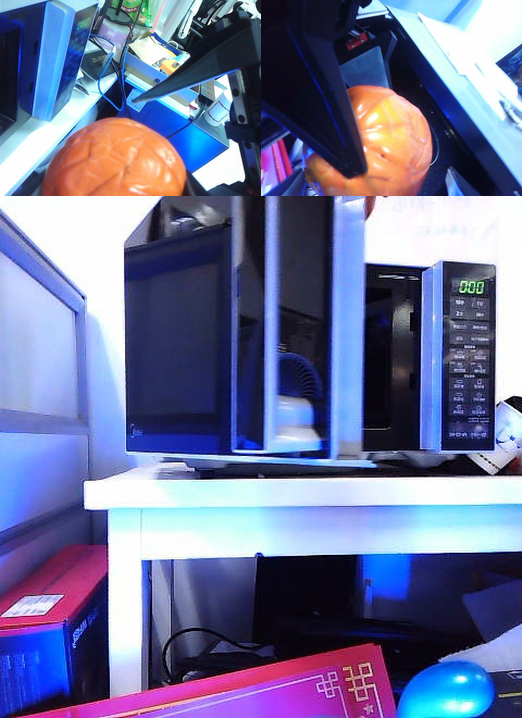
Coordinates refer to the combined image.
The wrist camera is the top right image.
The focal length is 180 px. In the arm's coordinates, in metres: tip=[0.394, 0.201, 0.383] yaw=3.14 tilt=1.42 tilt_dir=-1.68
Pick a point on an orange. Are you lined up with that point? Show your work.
Orange: pixel (391, 135)
Going straight down, the gripper lands at: (376, 169)
Offset right in the picture ~ -0.005 m (measured in the arm's xy plane; from this camera angle, the point appears right of the landing spot)
Offset up in the picture ~ 0.007 m
Picture right, in the arm's axes = (cos(yaw), sin(yaw)) = (cos(3.14), sin(3.14)) = (-1.000, 0.002)
Picture up, in the arm's axes = (-sin(yaw), cos(yaw)) = (-0.002, -1.000)
Move = offset right * picture right + offset up * picture up = -0.005 * (-1.000, 0.002) + 0.007 * (-0.002, -1.000) = (0.005, -0.007) m
Target = tip + move = (0.394, 0.201) + (0.005, -0.007) = (0.399, 0.194) m
Distance to move = sqrt(0.005**2 + (-0.007)**2) = 0.009 m
Lined up (within 0.02 m)? 0.009 < 0.02, so yes
